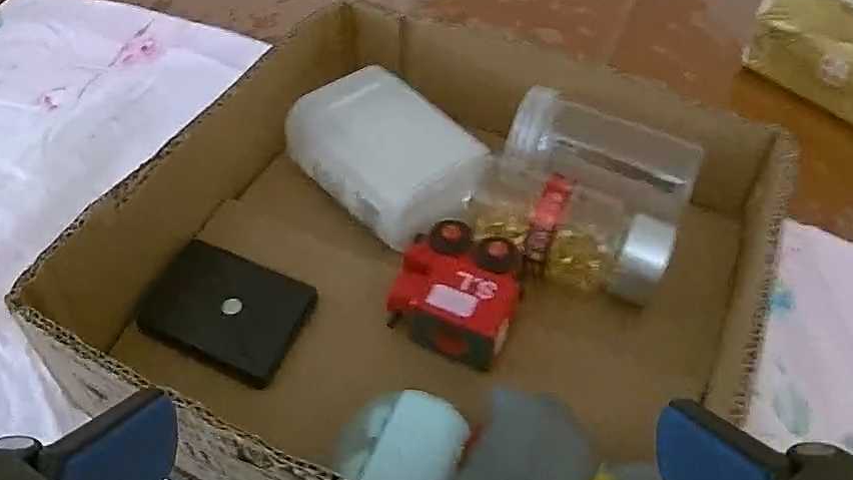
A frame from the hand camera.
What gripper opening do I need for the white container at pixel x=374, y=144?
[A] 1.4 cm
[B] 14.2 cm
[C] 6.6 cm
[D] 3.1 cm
[C]
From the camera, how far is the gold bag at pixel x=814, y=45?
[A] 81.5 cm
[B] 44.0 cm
[B]
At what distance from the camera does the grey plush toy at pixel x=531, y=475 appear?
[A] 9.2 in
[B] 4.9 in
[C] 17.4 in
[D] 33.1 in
[A]
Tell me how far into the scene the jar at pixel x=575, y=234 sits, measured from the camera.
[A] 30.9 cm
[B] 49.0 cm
[A]
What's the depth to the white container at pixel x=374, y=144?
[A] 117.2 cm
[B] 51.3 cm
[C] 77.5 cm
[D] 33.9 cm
[D]
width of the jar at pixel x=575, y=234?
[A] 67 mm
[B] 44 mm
[B]
